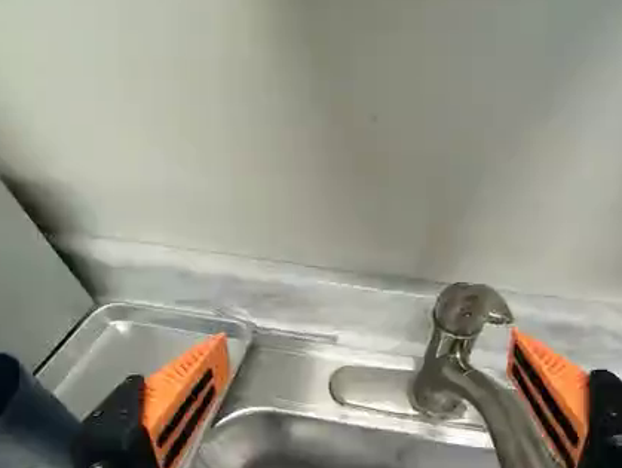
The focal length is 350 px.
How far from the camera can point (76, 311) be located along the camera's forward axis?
1.681 ft

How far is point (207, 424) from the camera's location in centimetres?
41.6

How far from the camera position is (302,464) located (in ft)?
1.59

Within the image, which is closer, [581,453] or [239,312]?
[581,453]

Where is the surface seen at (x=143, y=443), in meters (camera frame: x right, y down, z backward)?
(-0.054, 0.068, -0.119)

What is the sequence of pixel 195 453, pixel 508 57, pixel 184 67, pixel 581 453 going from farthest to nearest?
pixel 195 453
pixel 184 67
pixel 508 57
pixel 581 453

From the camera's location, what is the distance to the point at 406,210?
380mm

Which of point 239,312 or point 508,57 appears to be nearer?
point 508,57

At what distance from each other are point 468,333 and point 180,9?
368 mm

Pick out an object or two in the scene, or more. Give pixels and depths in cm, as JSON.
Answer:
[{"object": "dark cup", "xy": [5, 425], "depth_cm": 27.8}, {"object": "metal tray", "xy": [120, 321], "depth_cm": 54.9}]

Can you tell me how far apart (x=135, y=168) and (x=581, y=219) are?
1.616 feet

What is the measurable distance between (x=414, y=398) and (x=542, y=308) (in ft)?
0.63

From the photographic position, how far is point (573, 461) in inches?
4.12

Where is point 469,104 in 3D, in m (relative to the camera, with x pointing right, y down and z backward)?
(0.136, -0.111, -0.296)

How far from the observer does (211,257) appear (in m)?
0.51

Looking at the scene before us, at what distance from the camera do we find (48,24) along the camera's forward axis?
36.8 cm

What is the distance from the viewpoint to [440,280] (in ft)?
1.41

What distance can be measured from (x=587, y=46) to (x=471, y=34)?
86mm
